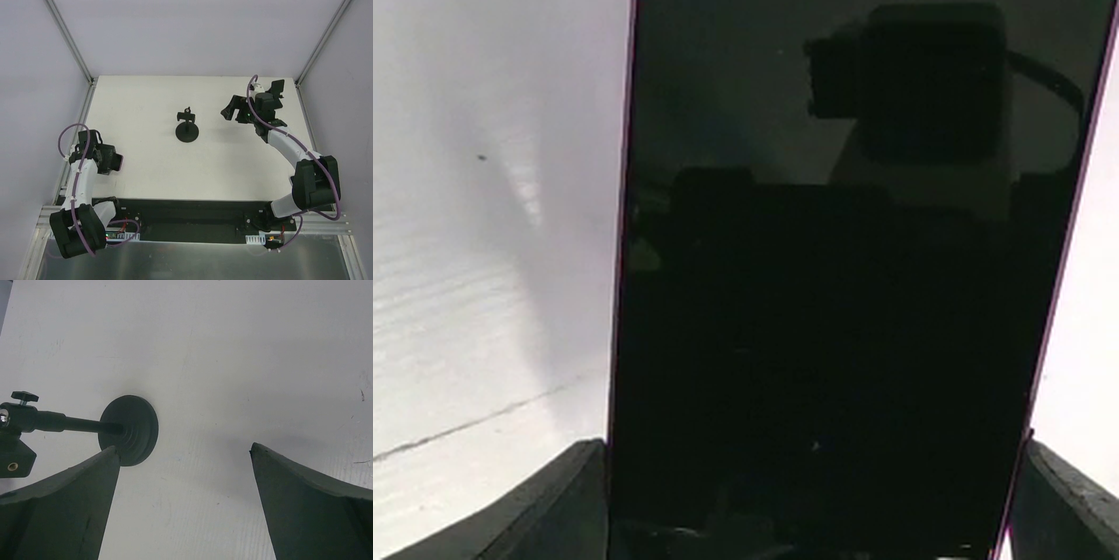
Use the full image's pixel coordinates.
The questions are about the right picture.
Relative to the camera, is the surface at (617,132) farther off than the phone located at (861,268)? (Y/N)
Y.
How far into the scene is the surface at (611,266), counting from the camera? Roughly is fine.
Approximately 18 cm.
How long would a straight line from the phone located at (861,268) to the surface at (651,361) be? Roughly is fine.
Approximately 4 cm.
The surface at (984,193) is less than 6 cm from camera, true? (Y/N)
N.
